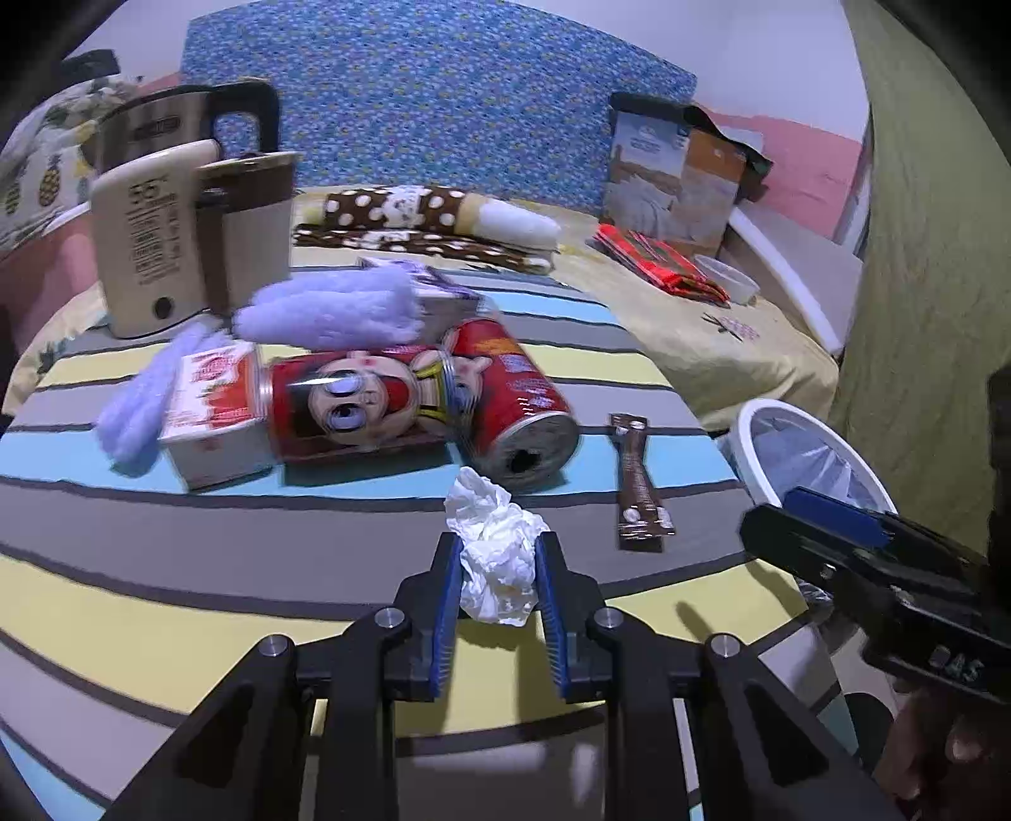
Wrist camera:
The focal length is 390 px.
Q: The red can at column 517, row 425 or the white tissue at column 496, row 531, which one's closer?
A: The white tissue
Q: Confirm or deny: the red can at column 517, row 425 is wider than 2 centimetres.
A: Yep
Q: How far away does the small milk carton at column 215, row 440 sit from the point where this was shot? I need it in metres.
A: Roughly 0.14 metres
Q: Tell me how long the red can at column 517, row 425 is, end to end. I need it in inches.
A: Roughly 4 inches
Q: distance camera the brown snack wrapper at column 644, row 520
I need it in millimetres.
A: Roughly 177 millimetres
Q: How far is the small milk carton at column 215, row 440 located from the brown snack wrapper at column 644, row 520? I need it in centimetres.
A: Roughly 20 centimetres
